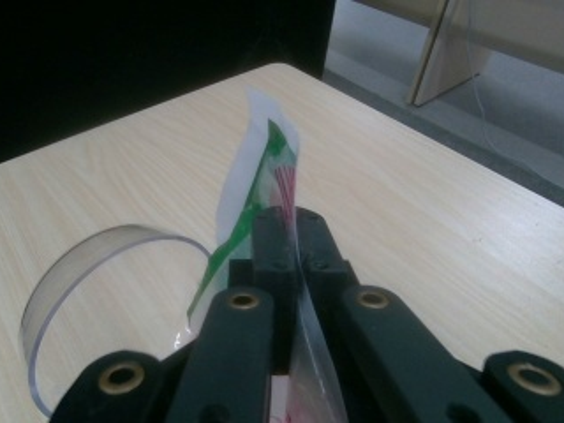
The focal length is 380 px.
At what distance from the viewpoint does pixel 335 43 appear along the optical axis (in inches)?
83.86

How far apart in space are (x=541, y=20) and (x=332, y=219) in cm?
131.3

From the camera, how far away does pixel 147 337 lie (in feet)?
0.940

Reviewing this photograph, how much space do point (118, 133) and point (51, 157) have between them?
0.083 meters

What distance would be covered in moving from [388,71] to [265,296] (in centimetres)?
204.7

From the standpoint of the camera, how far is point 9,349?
0.270m

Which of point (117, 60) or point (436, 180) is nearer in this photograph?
point (436, 180)

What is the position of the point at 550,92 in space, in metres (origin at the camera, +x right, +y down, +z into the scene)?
(1.215, -0.541, 1.845)

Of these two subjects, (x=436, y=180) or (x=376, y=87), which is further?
(x=376, y=87)

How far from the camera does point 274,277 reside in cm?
8.0

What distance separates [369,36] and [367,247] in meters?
2.145

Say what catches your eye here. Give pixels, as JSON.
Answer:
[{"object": "clear plastic cup", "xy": [94, 282]}]

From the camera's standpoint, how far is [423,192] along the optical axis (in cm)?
41.9

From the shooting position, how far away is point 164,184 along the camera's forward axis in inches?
15.95

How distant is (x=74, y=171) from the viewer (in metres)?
0.408

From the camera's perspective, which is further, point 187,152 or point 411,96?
point 411,96

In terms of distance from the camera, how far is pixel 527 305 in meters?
0.332

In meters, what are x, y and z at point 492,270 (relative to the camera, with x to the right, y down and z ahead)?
(0.185, 0.052, 0.355)
